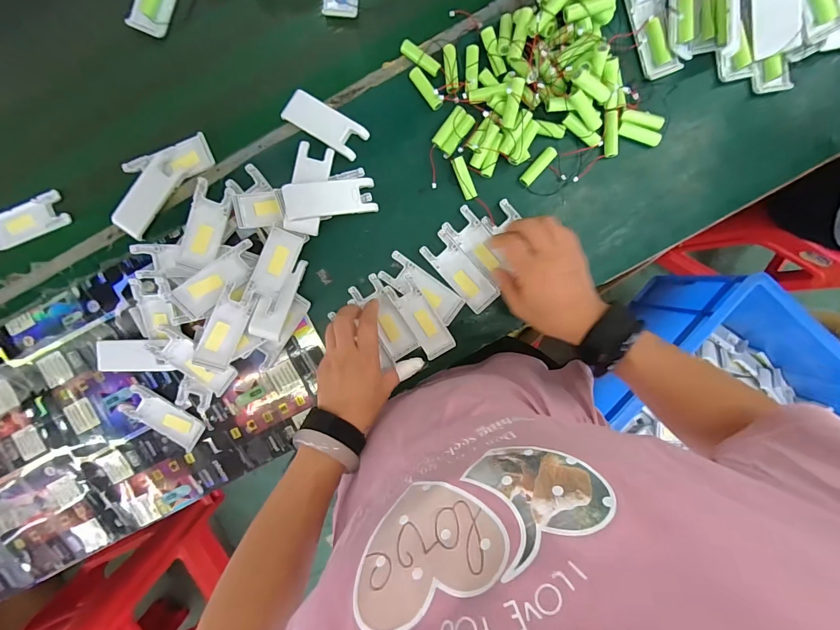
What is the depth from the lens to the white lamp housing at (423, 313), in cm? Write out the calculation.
Edges: (395, 278), (442, 354)
Real size parallel to the image plane: about 10.9 cm
Size in pixels = sqrt((442 - 395)^2 + (354 - 278)^2) = 89 px
Focal length: about 380 px
Depth = focal length * real size / size in pixels = 380 * 10.9 / 89 = 46.5 cm
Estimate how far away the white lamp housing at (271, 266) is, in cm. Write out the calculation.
Edges: (285, 230), (257, 297)
Real size parallel to the image plane: about 8.5 cm
Size in pixels = sqrt((285 - 257)^2 + (297 - 230)^2) = 73 px
Depth = focal length * real size / size in pixels = 380 * 8.5 / 73 = 44.2 cm
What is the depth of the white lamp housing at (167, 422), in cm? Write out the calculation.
Edges: (129, 388), (204, 432)
Real size parallel to the image plane: about 11.1 cm
Size in pixels = sqrt((204 - 129)^2 + (432 - 388)^2) = 87 px
Depth = focal length * real size / size in pixels = 380 * 11.1 / 87 = 48.5 cm
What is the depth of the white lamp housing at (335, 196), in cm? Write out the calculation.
Edges: (282, 204), (371, 195)
Real size parallel to the image plane: about 10.2 cm
Size in pixels = sqrt((371 - 282)^2 + (204 - 195)^2) = 89 px
Depth = focal length * real size / size in pixels = 380 * 10.2 / 89 = 43.6 cm
